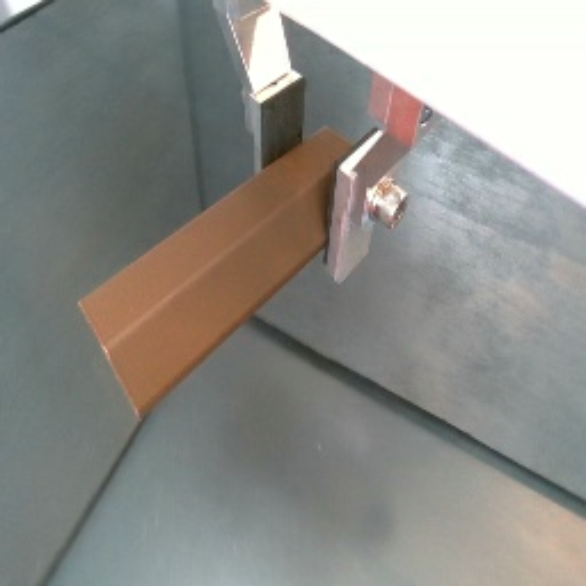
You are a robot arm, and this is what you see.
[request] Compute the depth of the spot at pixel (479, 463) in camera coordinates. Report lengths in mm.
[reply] Close to 279 mm.
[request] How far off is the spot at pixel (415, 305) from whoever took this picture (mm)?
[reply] About 284 mm from the camera.
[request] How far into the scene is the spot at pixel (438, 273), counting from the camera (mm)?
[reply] Estimated at 278 mm.
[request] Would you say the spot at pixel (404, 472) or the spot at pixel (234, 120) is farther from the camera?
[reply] Farther: the spot at pixel (234, 120)
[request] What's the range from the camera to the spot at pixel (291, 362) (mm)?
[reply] Approximately 314 mm.
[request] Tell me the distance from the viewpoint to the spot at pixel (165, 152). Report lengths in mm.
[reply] 309 mm, roughly.
